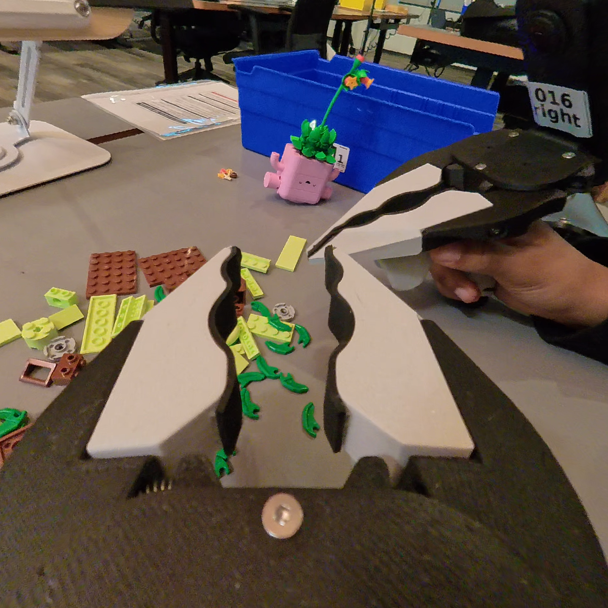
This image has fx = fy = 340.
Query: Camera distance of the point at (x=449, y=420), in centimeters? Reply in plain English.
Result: Relative to the camera, the point at (x=449, y=420) sits at a depth of 7.1cm.
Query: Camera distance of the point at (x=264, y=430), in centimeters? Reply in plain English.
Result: Relative to the camera, the point at (x=264, y=430) sits at a depth of 18.7cm.
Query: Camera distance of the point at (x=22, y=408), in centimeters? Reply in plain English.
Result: Relative to the camera, the point at (x=22, y=408) sits at a depth of 17.3cm.
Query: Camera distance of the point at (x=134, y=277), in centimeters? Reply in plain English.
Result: Relative to the camera, the point at (x=134, y=277) sits at a depth of 24.5cm.
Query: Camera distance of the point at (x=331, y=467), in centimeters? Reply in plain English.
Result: Relative to the camera, the point at (x=331, y=467) sits at a depth of 18.0cm.
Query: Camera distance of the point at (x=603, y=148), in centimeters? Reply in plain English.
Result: Relative to the camera, the point at (x=603, y=148) sits at a depth of 19.0cm.
